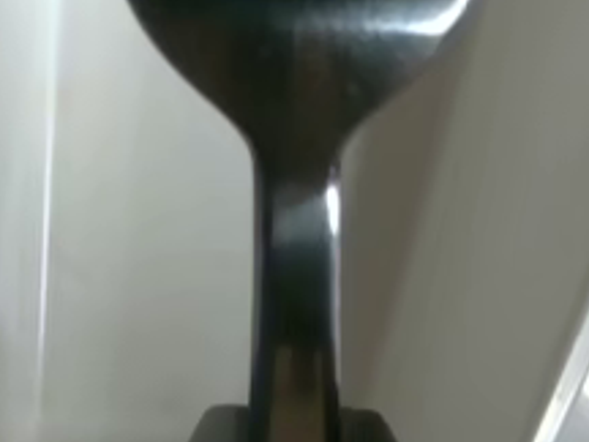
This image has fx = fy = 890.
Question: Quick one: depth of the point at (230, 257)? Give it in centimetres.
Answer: It's 18.1 cm away.

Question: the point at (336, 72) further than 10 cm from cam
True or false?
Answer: false

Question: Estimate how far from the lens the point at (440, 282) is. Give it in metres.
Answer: It's 0.180 m away.

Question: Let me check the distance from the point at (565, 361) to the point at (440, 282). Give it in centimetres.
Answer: I'd say 3.8 cm.

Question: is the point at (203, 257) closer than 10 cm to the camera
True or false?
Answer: false

